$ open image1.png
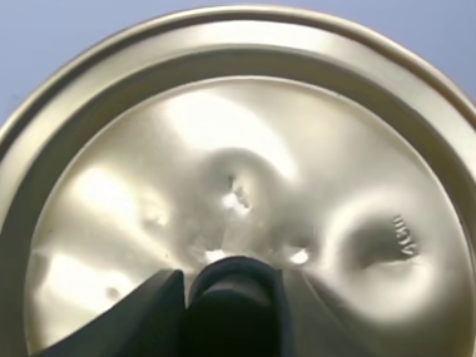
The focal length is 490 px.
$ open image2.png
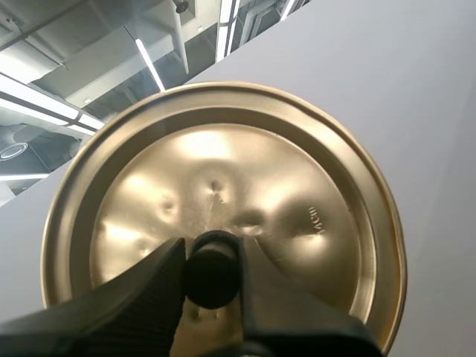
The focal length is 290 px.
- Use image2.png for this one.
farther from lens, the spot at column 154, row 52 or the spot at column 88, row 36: spot at column 154, row 52
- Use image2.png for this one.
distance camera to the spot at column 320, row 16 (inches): 19.7
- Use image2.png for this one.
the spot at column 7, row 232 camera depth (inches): 15.4
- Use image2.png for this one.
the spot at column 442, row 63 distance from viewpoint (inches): 20.0
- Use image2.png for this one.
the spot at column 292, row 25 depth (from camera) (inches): 19.4
